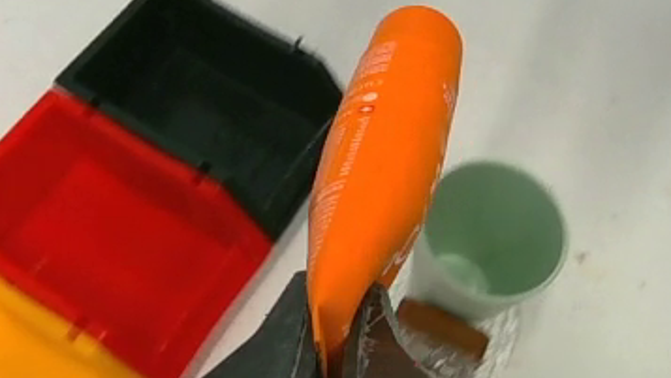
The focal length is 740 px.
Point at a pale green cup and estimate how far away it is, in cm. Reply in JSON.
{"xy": [491, 247], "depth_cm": 51.6}
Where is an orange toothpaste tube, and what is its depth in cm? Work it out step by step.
Position in the image: (382, 153)
Endpoints: (316, 176), (425, 212)
Size in the image = √((425 − 316)² + (212 − 176)²) = 115 px
True size ≈ 2.4 cm
Distance = focal length × true size / size in the image = 740 × 2.4 / 115 = 15.4 cm
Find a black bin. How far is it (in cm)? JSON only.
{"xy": [200, 79], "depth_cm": 59.5}
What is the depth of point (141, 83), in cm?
58.8
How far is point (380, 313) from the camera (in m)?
0.120
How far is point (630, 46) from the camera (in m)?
0.647
